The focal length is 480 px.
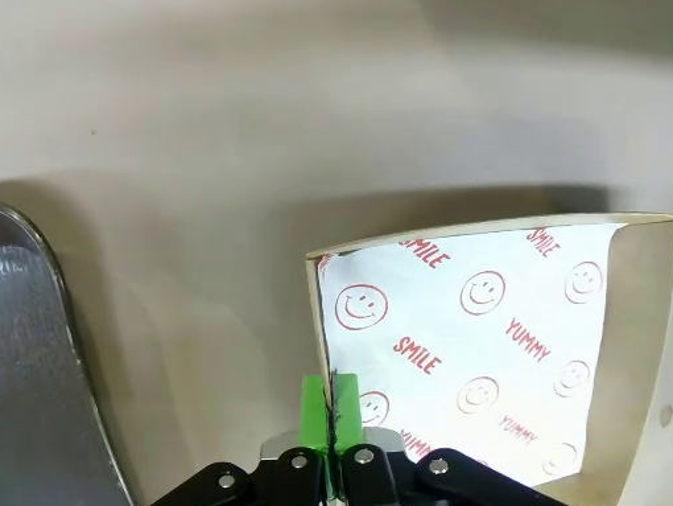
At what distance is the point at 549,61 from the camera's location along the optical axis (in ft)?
0.48

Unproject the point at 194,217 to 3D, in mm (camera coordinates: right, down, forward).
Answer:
(-47, -12, 154)

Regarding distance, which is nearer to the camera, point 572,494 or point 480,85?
point 480,85

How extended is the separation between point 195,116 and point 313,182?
4.4 cm

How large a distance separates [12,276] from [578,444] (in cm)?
24.8

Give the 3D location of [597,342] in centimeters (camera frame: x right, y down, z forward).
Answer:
(10.5, 3.7, 17.1)

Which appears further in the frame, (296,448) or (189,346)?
(189,346)

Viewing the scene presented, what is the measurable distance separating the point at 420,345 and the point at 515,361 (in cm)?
4.0

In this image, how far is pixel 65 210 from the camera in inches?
5.91

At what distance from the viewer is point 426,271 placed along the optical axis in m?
0.15

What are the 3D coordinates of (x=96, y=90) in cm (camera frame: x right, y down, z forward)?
(-8.1, -5.4, 14.0)

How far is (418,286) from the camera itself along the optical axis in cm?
15.6

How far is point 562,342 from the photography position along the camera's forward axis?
0.17 meters

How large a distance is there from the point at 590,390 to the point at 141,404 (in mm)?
184

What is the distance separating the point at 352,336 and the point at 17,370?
0.460ft

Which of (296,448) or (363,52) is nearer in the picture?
(296,448)

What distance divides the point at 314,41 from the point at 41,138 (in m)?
0.10

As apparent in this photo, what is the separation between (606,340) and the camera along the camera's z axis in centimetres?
16.8

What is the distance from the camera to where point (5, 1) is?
0.13 meters

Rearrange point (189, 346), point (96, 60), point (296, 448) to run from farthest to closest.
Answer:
point (189, 346)
point (96, 60)
point (296, 448)

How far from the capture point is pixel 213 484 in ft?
0.29

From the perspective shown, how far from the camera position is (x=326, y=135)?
0.15 metres

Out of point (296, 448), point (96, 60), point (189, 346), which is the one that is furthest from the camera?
point (189, 346)
